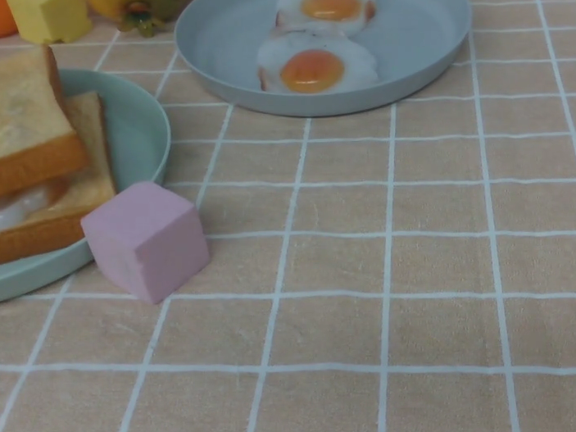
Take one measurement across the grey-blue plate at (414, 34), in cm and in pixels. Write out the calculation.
Actual size ~ 18.3 cm
Edges: (178, 47), (470, 25)
Size in the image = sqrt((470 - 178)**2 + (47 - 25)**2) = 293 px
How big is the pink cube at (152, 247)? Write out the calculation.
Actual size ~ 4.7 cm
Edges: (118, 195), (179, 286)
Size in the image = sqrt((179 - 118)**2 + (286 - 195)**2) = 110 px
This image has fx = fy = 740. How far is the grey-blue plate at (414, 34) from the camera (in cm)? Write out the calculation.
Distance = focal length * actual size / size in the image = 740 * 18.3 / 293 = 46.2 cm
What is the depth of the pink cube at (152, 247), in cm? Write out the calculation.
Distance = focal length * actual size / size in the image = 740 * 4.7 / 110 = 31.6 cm
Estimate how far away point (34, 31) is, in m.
0.504
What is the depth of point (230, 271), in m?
0.335
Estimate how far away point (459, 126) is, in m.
0.405
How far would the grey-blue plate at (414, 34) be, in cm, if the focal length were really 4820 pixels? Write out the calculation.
Distance = focal length * actual size / size in the image = 4820 * 18.3 / 293 = 301.0 cm
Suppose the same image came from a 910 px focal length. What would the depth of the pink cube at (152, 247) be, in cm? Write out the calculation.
Distance = focal length * actual size / size in the image = 910 * 4.7 / 110 = 38.9 cm
